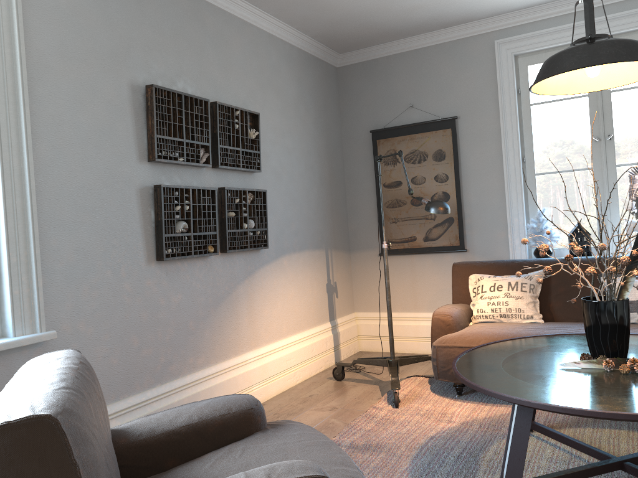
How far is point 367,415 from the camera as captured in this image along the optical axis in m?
3.20

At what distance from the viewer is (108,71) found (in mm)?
2812

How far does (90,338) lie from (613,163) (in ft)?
12.4

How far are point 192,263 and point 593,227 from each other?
301 cm

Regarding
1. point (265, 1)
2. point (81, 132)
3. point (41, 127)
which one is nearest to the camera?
point (41, 127)

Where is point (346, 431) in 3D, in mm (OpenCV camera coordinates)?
(145, 1053, 2961)

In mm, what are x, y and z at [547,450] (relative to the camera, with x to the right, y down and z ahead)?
(1076, 1011, 2596)

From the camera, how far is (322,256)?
4687mm

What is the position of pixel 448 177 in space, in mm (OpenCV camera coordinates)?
(1095, -492, 4657)

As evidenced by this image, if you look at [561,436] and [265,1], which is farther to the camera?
[265,1]

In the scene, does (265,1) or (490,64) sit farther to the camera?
(490,64)

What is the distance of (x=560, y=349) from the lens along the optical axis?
2597 millimetres

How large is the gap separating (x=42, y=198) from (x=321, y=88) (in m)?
2.94

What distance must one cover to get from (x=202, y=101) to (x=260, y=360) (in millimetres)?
1745

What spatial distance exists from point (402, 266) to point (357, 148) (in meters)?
1.16

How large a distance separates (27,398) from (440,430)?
2.25 meters

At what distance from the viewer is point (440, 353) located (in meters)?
3.46

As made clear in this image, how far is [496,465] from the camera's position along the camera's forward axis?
2.47 meters

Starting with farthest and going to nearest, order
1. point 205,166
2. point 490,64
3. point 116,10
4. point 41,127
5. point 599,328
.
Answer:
point 490,64 > point 205,166 > point 116,10 > point 41,127 > point 599,328

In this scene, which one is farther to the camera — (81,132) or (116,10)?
(116,10)

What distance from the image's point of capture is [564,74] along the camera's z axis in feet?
8.14

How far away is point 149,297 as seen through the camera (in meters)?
2.96

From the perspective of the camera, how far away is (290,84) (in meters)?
4.40
